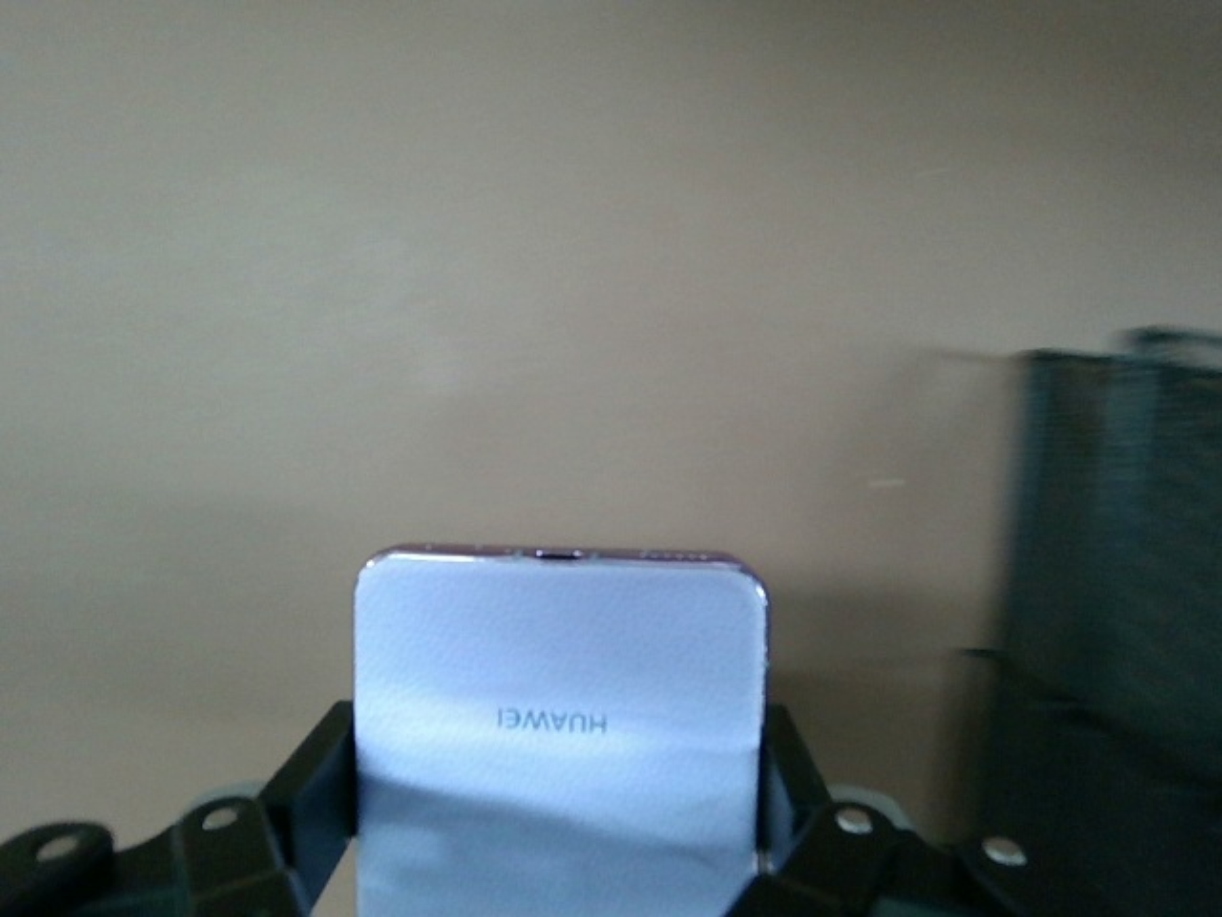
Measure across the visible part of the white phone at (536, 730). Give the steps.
Physical size ~ 7.6 cm
Opposite edges: (356, 730), (760, 730)
Size in the image = 760 - 356 = 404 px
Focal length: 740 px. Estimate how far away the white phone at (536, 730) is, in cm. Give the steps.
Distance = focal length * physical size / size in the image = 740 * 7.6 / 404 = 13.9 cm
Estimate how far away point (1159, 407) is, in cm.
25.0
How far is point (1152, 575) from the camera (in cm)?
24.0
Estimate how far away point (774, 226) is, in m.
0.320
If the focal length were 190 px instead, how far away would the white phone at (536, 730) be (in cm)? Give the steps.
Distance = focal length * physical size / size in the image = 190 * 7.6 / 404 = 3.6 cm
